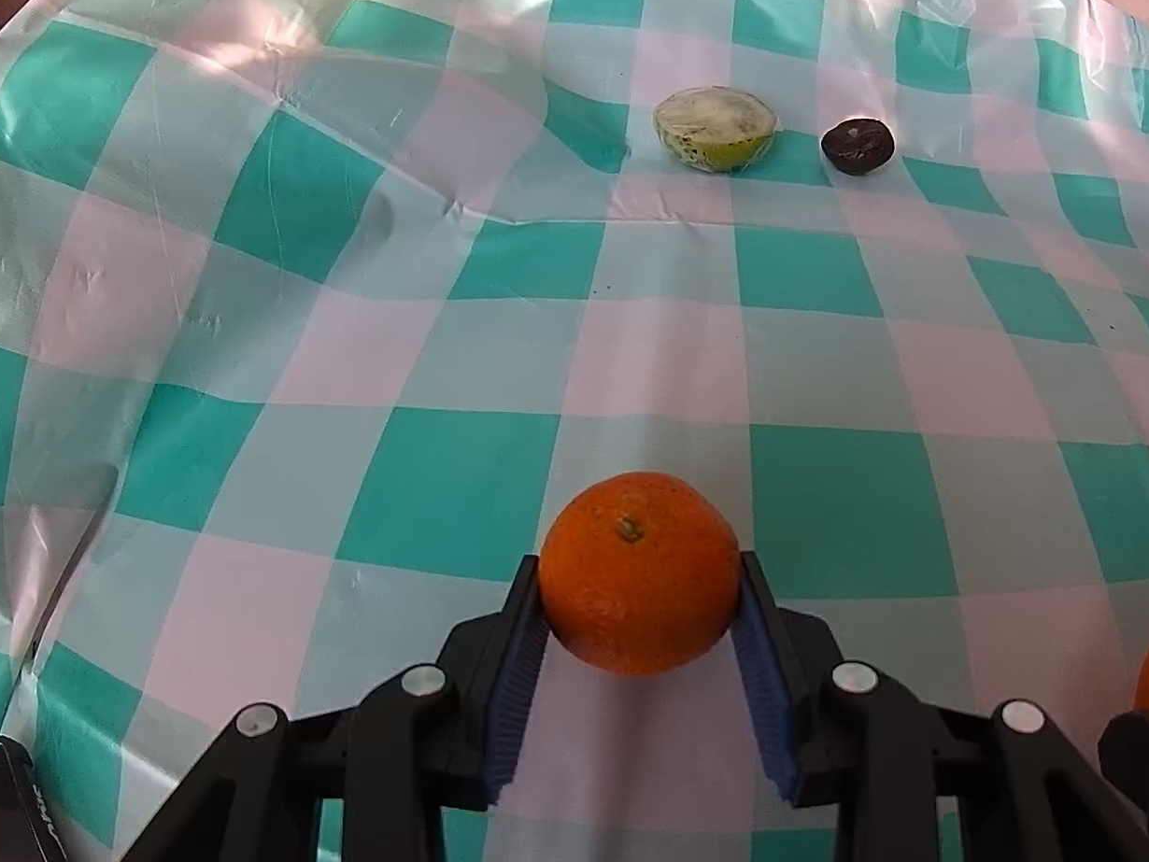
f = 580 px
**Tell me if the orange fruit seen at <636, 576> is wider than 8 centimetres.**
No.

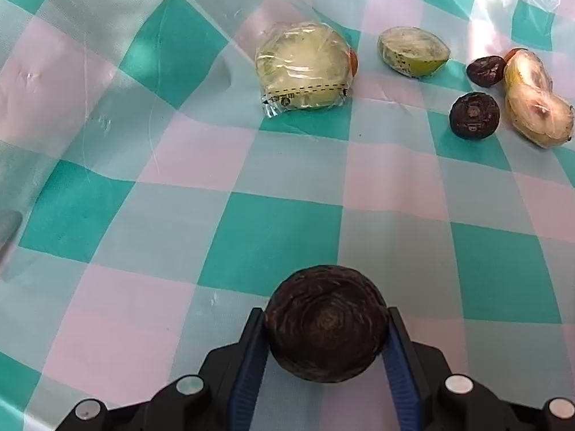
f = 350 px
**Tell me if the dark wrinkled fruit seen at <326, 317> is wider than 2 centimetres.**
Yes.

